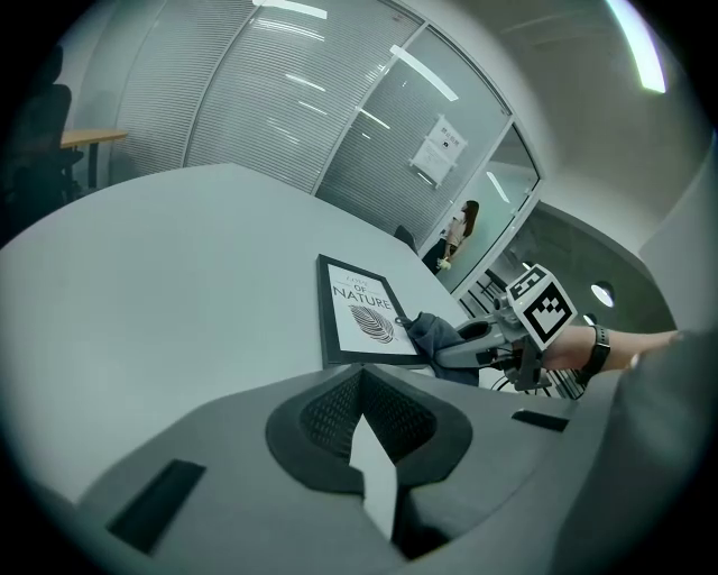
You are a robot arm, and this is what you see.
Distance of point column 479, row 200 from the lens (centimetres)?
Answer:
roughly 166.6 cm
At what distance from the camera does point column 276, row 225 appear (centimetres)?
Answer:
roughly 32.9 cm
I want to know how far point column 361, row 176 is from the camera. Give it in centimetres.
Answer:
roughly 113.7 cm
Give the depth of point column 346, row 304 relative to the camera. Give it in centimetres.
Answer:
roughly 23.6 cm
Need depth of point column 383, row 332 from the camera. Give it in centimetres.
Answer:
roughly 23.2 cm
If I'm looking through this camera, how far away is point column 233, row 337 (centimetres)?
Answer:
roughly 12.7 cm
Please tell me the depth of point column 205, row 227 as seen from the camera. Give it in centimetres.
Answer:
roughly 20.4 cm
